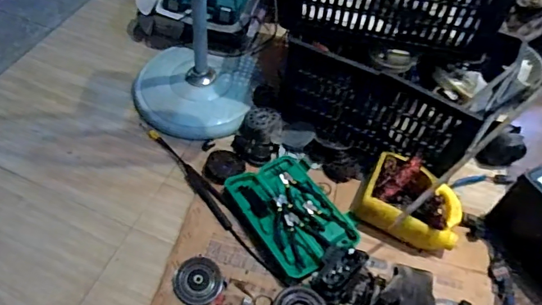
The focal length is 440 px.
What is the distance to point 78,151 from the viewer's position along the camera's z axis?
1.148 meters

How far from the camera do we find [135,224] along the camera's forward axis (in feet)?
3.420

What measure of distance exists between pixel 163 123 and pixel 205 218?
12.75 inches

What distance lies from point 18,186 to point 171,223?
15.66 inches

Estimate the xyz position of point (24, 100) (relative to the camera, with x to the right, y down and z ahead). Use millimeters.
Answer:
(-704, -148, 1212)

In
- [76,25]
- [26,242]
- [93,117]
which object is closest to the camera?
[26,242]

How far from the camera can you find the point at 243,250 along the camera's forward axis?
102.2 centimetres

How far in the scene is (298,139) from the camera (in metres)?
1.207

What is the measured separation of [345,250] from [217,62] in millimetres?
716

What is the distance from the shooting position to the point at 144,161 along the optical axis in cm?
114.8

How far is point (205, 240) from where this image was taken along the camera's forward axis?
3.363 ft

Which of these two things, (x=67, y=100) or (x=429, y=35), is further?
(x=67, y=100)

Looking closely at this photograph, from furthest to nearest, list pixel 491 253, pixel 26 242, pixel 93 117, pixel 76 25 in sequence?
1. pixel 76 25
2. pixel 93 117
3. pixel 491 253
4. pixel 26 242

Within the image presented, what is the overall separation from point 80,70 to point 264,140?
2.102 ft

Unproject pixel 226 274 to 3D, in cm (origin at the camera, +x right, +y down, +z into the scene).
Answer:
(-10.1, 27.2, 98.4)

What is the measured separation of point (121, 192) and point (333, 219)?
1.722ft

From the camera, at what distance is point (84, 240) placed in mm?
991

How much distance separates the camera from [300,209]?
42.37 inches

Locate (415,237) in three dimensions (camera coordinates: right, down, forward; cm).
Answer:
(30.8, 18.2, 98.8)

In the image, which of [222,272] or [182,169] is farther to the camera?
[182,169]

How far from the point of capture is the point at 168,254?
998 millimetres

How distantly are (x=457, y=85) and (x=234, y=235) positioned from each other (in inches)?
25.20
